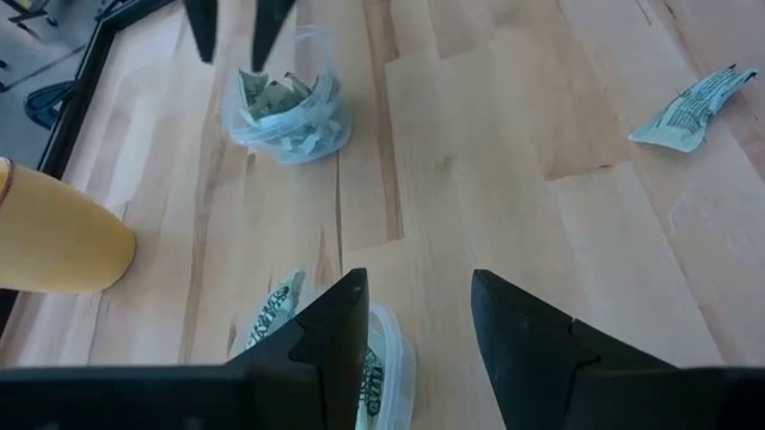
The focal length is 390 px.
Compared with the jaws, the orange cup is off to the left.
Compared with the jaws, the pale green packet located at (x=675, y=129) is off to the right.
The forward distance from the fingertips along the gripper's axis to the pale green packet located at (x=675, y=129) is 103 millimetres.
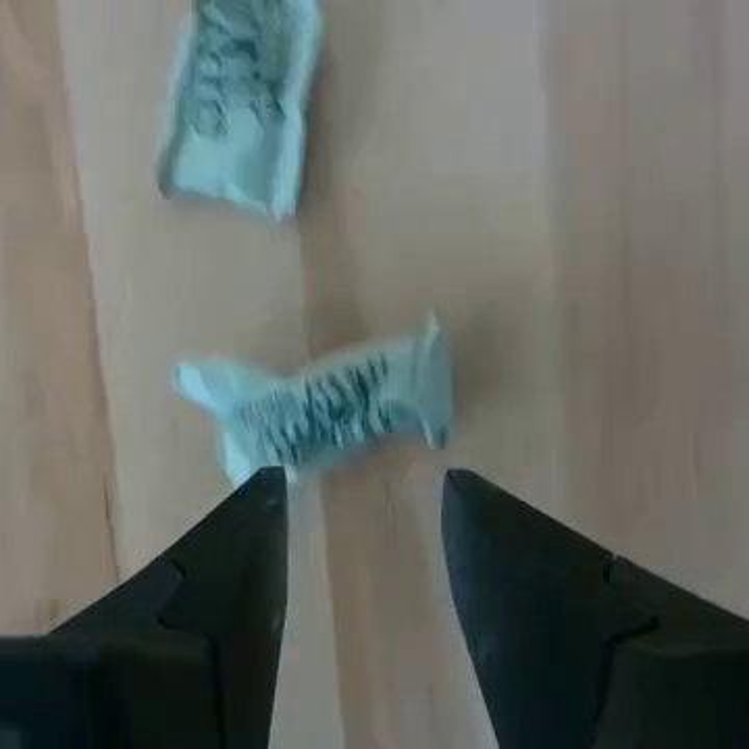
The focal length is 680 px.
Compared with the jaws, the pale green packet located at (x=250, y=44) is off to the left.
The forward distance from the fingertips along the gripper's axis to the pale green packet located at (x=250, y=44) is 36 millimetres.
